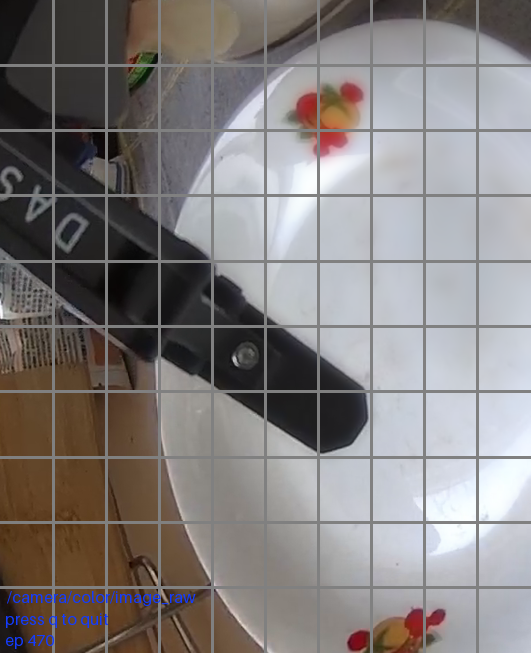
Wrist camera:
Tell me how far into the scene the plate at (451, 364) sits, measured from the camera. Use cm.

16.7 centimeters.

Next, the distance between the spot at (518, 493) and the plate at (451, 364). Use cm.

3.8 centimeters.

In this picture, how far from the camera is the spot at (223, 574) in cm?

19.6 centimeters.

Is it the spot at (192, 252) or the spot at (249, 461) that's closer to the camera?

The spot at (192, 252).

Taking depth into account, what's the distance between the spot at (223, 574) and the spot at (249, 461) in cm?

3.8 centimeters.

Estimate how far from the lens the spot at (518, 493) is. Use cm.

14.8 centimeters.

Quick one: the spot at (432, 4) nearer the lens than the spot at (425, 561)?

Nope.

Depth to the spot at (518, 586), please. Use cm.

13.2 centimeters.

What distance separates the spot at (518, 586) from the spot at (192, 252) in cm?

10.0 centimeters.

